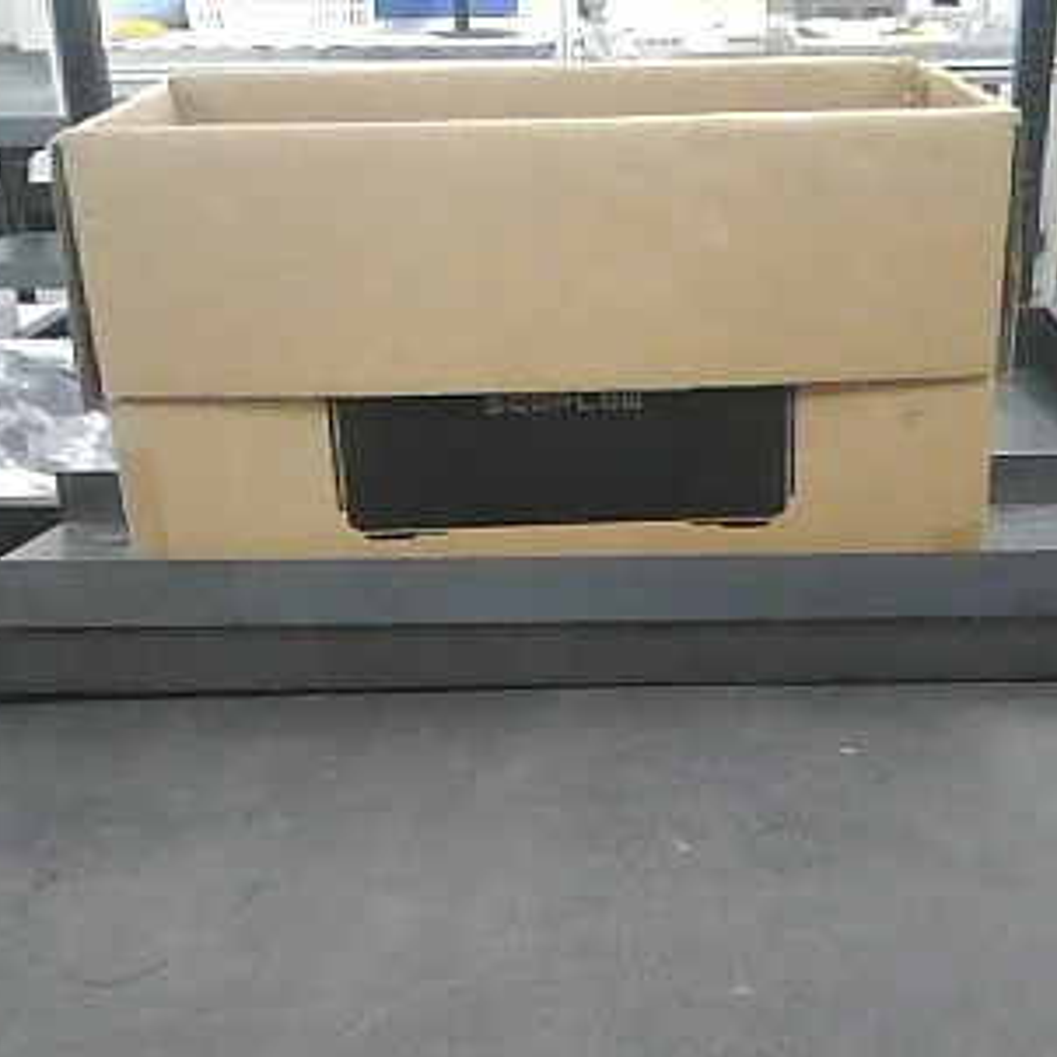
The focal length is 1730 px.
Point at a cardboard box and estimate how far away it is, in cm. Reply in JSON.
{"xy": [418, 306], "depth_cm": 86.1}
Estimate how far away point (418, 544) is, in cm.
92.2
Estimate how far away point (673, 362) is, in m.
0.878
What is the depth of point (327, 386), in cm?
88.1
